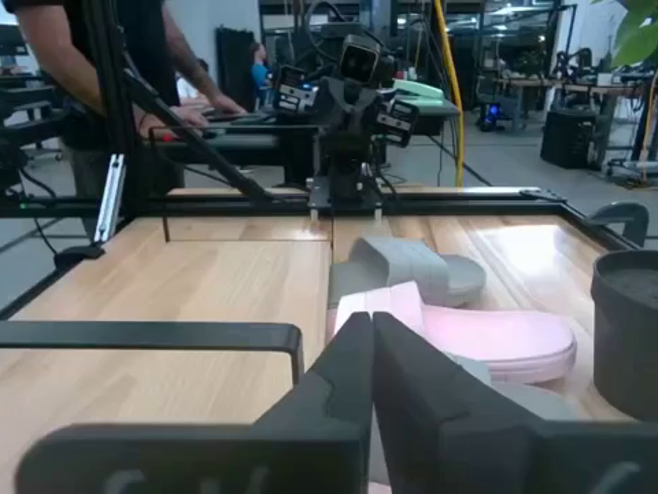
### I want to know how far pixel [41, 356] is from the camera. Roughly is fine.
40cm

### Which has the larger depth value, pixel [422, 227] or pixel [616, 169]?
pixel [616, 169]

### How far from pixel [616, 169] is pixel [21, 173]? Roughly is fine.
494cm

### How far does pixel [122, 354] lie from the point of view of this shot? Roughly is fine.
34cm

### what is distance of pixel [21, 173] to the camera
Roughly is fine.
80cm

